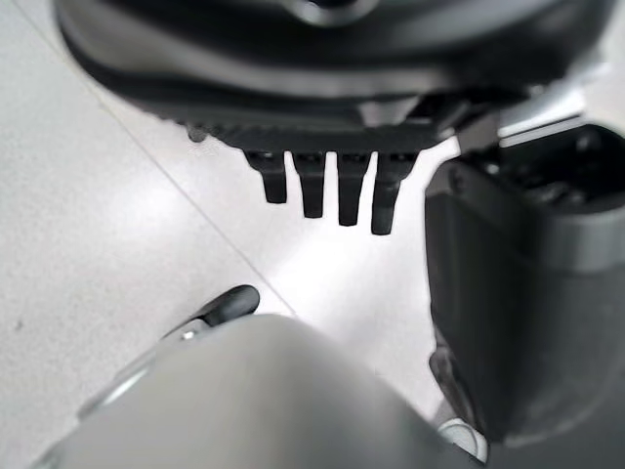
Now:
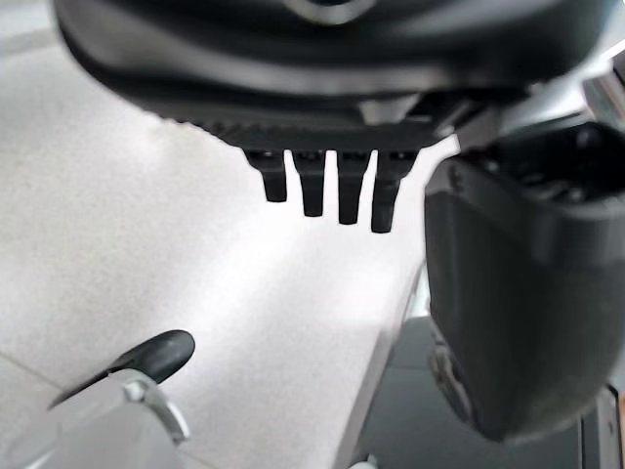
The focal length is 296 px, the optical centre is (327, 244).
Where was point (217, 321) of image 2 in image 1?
[361, 273]
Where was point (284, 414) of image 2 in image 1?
[398, 358]
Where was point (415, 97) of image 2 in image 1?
on the gripper
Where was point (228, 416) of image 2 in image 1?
[359, 345]
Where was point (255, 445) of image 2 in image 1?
[375, 372]
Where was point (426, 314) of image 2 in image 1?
hidden
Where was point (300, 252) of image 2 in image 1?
hidden
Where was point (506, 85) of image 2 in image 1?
on the gripper
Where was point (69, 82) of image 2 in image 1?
hidden
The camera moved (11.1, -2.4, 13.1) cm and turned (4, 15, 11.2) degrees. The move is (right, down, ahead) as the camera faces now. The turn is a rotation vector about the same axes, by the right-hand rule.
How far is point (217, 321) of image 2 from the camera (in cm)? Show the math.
Same point in image 1: (361, 273)
Lens distortion: small
With the camera's turn undone = (361, 273) rotated by (-4, -15, -11.2) degrees = (291, 294)
Shift in x = 291 - 217 = 74 px
Pixels from centre = 291 - 327 = -36 px
Depth = (focal length * move right - pixels from centre * move ahead) / shift = (296 * 11.1 - (-36) * 13.1) / 74 = (3285.6 - (-471.6)) / 74 = 3757.2 / 74 = 50.8 cm
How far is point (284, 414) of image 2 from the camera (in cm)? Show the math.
Same point in image 1: (398, 358)
Lens distortion: small
With the camera's turn undone = (398, 358) rotated by (-4, -15, -11.2) degrees = (343, 369)
Shift in x = 343 - 284 = 59 px
Pixels from centre = 343 - 327 = 16 px
Depth = (focal length * move right - pixels from centre * move ahead) / shift = (296 * 11.1 - 16 * 13.1) / 59 = (3285.6 - 209.6) / 59 = 3076 / 59 = 52.1 cm
